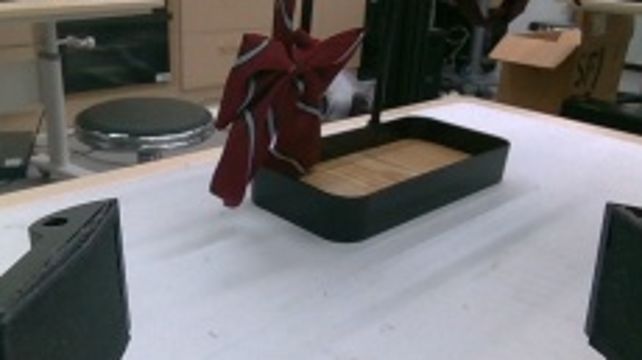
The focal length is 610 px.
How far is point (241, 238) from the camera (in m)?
0.36
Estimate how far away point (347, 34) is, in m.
0.38
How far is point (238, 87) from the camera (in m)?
0.32
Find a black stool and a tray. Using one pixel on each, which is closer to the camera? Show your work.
Black stool: pixel (149, 126), depth ≈ 132.9 cm
Tray: pixel (453, 166), depth ≈ 41.3 cm
Compare the depths: 41.3 < 132.9
Answer: tray
